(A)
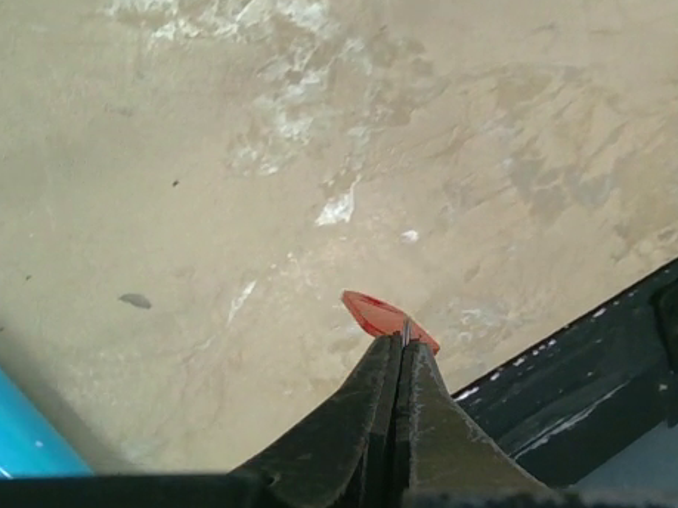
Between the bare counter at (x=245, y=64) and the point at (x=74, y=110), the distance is 0.081 metres.
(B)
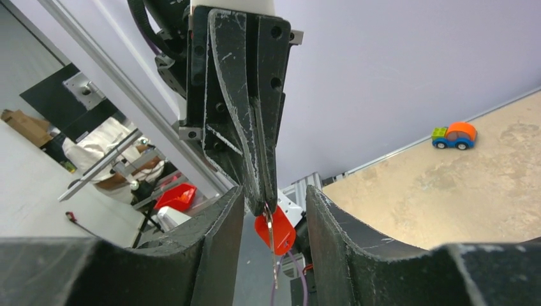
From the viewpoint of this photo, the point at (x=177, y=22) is 0.235 metres away.
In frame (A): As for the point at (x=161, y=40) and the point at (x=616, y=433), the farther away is the point at (x=616, y=433).
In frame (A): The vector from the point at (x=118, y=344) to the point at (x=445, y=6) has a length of 0.249 metres.
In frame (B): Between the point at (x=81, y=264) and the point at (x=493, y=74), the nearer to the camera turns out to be the point at (x=81, y=264).
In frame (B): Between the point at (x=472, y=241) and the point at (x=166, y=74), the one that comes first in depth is the point at (x=166, y=74).
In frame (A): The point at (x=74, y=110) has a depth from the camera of 0.307 metres.
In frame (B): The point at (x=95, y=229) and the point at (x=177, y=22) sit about 2.965 metres from each other.
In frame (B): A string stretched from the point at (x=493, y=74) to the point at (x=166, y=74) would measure 0.849 metres.
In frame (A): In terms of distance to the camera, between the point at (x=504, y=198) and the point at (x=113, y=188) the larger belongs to the point at (x=504, y=198).
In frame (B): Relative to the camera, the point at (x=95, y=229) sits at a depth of 2.588 metres.
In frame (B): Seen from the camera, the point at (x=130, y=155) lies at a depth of 1.210 metres.
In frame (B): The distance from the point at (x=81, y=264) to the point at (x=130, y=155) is 1.329 metres.
